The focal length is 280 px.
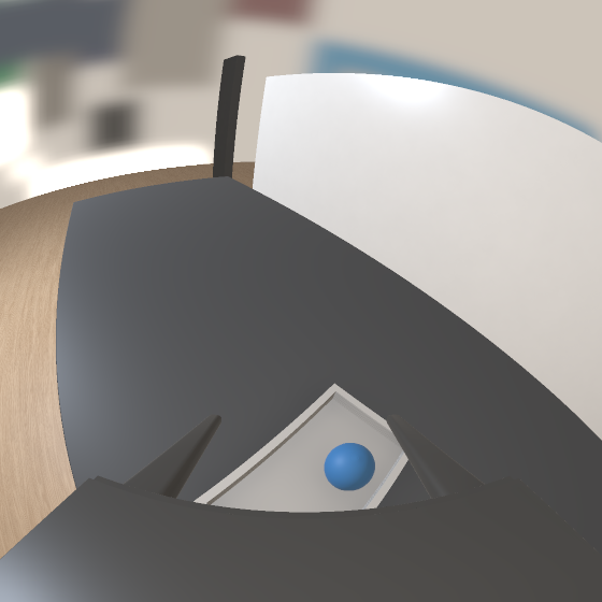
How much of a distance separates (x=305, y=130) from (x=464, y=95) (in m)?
0.508

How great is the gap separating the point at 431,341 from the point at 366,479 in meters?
0.261

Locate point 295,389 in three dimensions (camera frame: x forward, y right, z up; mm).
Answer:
(285, -6, -95)

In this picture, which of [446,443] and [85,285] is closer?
[446,443]

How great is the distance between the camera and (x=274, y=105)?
826 millimetres

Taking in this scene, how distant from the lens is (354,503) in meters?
0.190

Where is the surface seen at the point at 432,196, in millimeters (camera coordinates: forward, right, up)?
(533, 291, 231)

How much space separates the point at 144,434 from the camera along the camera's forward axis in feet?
0.687

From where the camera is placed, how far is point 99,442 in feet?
0.616

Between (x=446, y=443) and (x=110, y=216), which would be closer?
(x=446, y=443)

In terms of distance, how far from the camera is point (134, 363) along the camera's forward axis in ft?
0.884

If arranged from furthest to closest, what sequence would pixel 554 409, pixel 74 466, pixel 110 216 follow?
pixel 110 216
pixel 554 409
pixel 74 466

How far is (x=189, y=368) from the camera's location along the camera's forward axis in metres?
0.283

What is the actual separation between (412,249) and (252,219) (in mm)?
391

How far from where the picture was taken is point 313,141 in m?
0.751

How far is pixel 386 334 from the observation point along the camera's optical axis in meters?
0.379

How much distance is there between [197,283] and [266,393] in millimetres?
219
